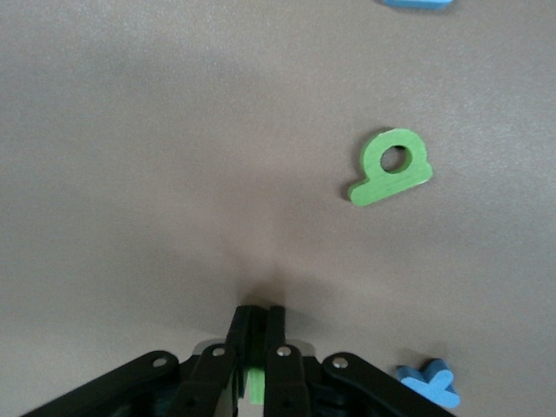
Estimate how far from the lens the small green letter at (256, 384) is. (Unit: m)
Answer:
Approximately 0.143 meters.
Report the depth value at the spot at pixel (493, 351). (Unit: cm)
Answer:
Approximately 15.4 centimeters.
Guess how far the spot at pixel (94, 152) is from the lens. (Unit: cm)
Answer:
Approximately 13.9 centimeters.
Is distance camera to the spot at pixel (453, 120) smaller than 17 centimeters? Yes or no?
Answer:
Yes.
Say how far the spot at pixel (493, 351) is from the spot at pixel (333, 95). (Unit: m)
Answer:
Approximately 0.137 meters.
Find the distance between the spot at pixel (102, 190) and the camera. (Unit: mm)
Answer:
Approximately 144 millimeters.
